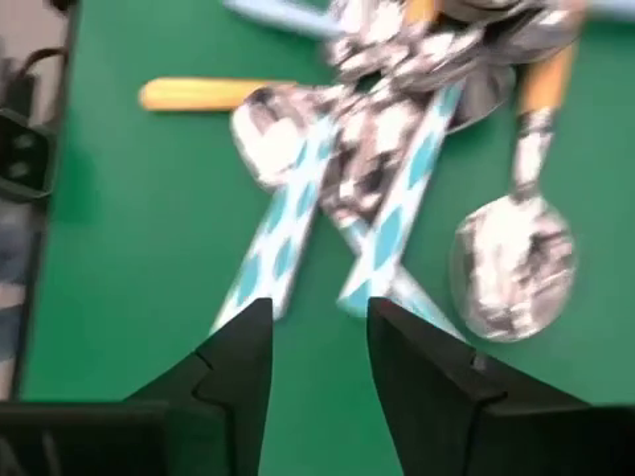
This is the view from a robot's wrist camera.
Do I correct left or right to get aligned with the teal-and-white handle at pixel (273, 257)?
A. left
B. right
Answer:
A.
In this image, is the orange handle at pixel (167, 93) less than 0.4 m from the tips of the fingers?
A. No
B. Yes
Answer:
B.
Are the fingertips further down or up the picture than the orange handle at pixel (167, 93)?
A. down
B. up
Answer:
A.
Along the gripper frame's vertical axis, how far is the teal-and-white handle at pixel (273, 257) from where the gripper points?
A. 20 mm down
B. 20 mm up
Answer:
A.
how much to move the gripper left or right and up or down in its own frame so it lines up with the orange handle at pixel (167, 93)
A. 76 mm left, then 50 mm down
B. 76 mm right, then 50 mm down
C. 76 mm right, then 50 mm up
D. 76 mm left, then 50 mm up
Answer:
D.
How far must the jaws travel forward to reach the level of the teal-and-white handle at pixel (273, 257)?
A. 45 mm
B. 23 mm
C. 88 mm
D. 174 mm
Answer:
C.
